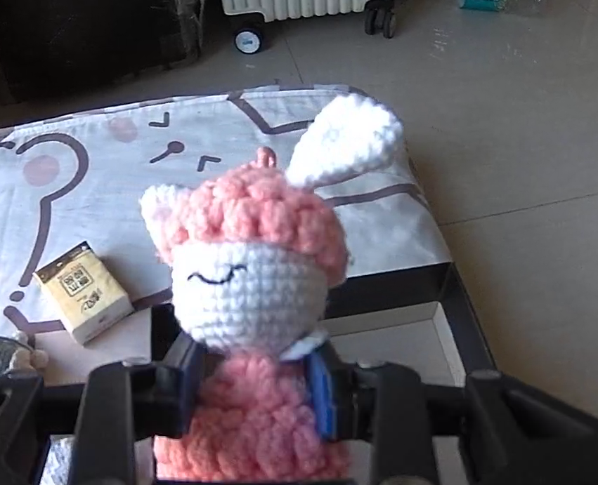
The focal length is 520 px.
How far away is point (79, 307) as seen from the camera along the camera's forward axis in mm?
373

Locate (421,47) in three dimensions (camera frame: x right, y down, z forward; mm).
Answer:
(248, -383, 967)

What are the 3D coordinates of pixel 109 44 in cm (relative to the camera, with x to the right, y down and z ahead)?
(-33.6, -35.4, 84.4)

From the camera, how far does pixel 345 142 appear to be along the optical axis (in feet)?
0.42

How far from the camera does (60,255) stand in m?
0.44

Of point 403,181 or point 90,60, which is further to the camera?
point 90,60

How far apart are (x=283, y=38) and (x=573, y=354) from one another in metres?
0.79

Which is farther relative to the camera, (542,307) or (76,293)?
(542,307)

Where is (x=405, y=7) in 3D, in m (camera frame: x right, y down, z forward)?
(0.246, -0.522, 1.072)

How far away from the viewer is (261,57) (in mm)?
954

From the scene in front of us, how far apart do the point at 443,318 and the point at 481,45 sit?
798 millimetres

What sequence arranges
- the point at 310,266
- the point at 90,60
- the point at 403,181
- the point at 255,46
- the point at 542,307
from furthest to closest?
the point at 255,46, the point at 90,60, the point at 542,307, the point at 403,181, the point at 310,266

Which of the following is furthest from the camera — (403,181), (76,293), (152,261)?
(403,181)

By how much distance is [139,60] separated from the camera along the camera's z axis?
2.901 ft

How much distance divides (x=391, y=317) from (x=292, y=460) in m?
0.27

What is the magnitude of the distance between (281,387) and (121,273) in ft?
1.10

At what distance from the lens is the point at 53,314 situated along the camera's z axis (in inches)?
15.70

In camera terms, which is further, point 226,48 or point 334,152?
point 226,48

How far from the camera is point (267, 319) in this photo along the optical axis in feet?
0.39

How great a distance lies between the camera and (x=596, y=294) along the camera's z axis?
23.43 inches

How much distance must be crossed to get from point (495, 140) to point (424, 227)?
16.23 inches

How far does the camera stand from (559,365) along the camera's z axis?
54.0cm

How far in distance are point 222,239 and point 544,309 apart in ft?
1.86
